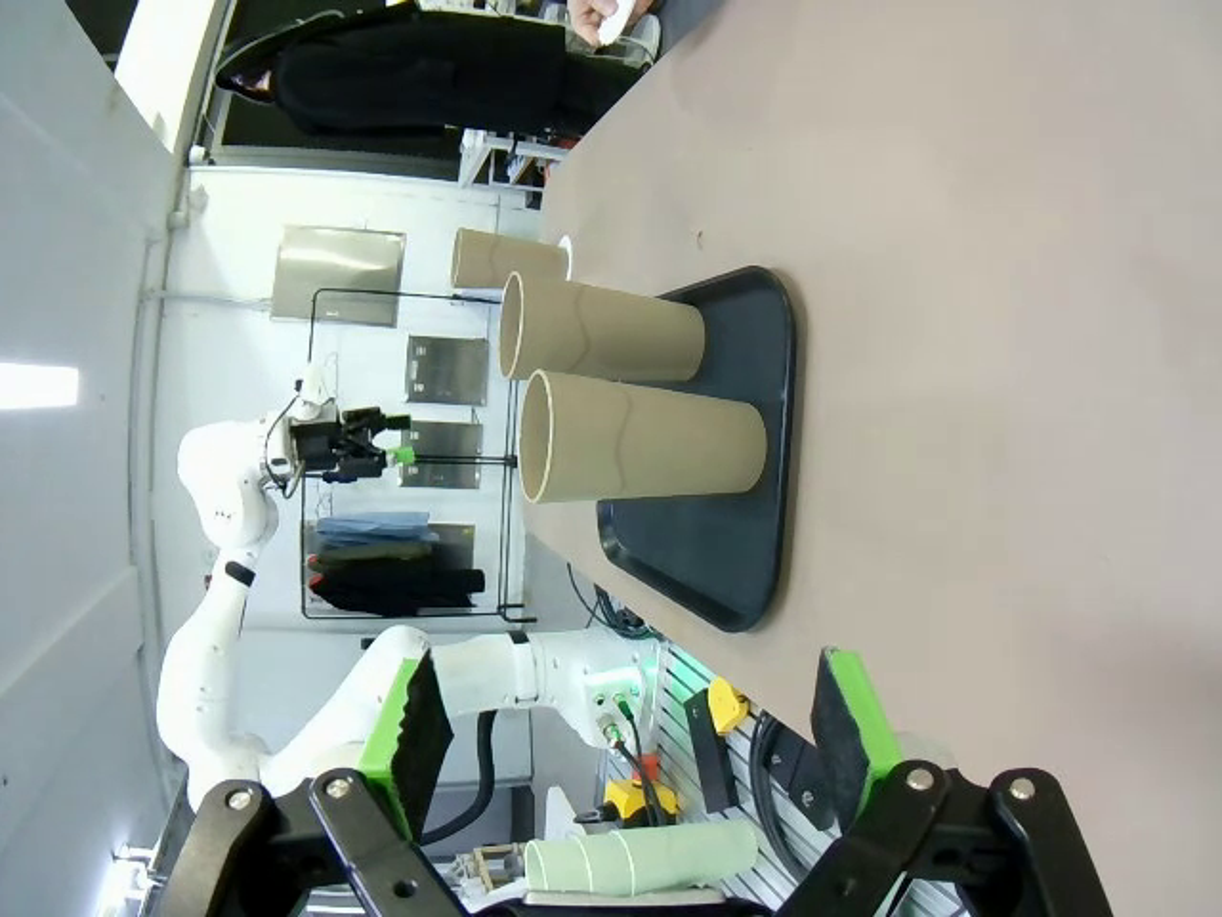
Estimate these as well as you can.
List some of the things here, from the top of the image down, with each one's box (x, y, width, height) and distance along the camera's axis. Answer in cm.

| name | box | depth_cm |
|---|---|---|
| dark hanging garment | [271, 6, 296, 130] | 192.3 |
| beige cup | [451, 229, 118, 61] | 89.0 |
| black tray | [598, 267, 198, 365] | 53.0 |
| beige cup | [498, 271, 207, 111] | 50.2 |
| beige cup | [519, 371, 249, 131] | 41.3 |
| blue hanging garment | [315, 512, 124, 36] | 393.7 |
| dark hanging garment | [307, 541, 126, 32] | 383.0 |
| dark hanging garment | [309, 558, 176, 59] | 394.7 |

